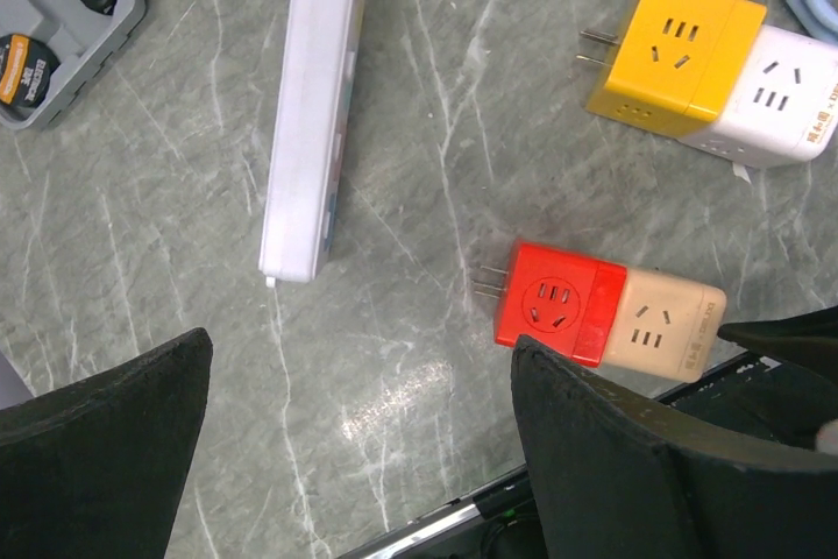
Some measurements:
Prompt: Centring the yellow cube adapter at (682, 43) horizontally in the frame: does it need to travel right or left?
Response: left

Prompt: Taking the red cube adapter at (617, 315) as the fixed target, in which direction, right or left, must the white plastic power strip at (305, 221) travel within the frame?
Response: right

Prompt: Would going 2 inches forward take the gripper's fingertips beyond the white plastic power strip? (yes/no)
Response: no

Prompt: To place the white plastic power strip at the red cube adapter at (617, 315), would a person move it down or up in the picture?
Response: down

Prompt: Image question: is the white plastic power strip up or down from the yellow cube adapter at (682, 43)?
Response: down

